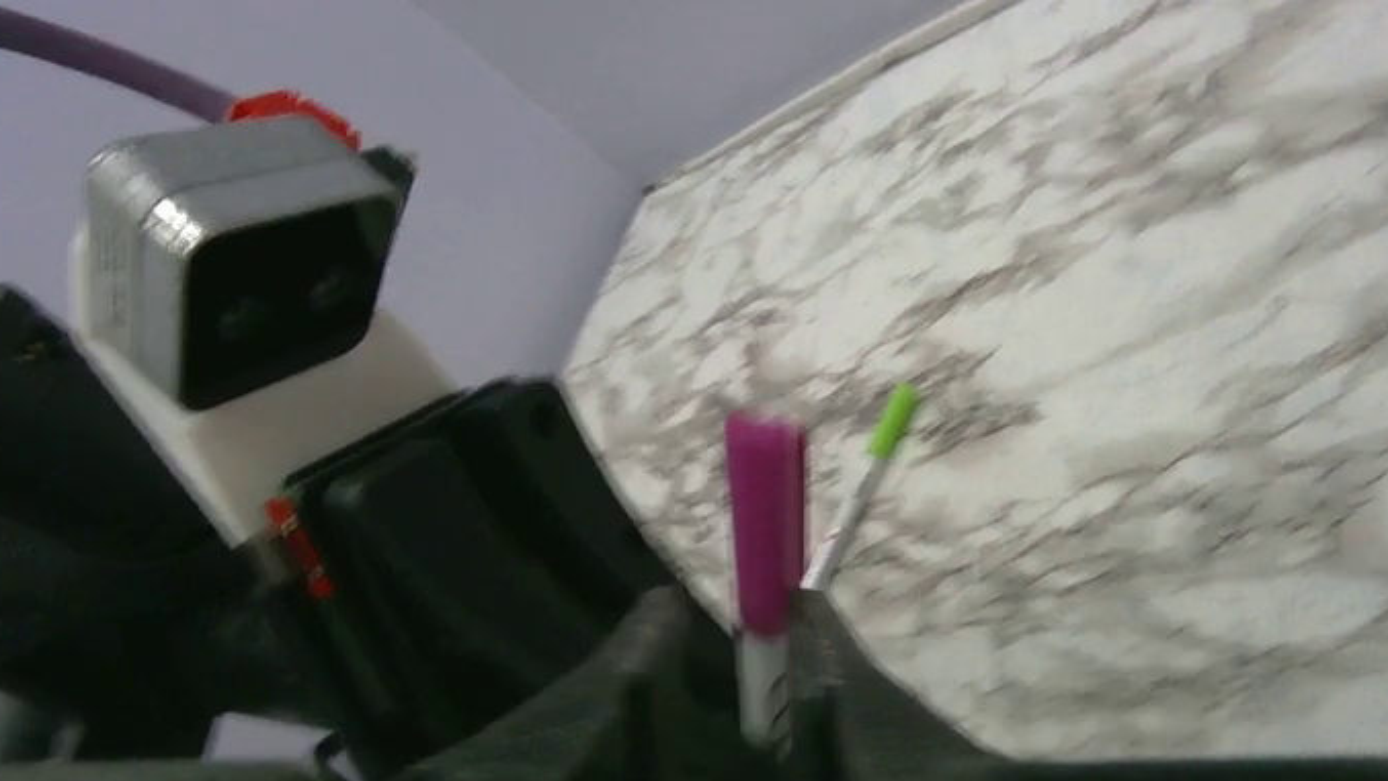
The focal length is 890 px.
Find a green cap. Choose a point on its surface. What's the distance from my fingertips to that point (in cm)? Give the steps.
Where the fingertips would meet: pixel (738, 608), depth: about 14.9 cm
Green cap: pixel (903, 400), depth: about 46.0 cm
Forward = object depth - fingertip depth = 46.0 - 14.9 = 31.1 cm
Right of the fingertips: about 7.1 cm
Down from the fingertips: about -6.9 cm
Straight-line distance = sqrt(forward^2 + right^2 + down^2) = sqrt(31.1^2 + 7.1^2 + (-6.9)^2) = 32.6 cm
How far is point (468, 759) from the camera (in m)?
0.080
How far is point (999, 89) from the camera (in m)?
0.550
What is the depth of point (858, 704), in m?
0.093
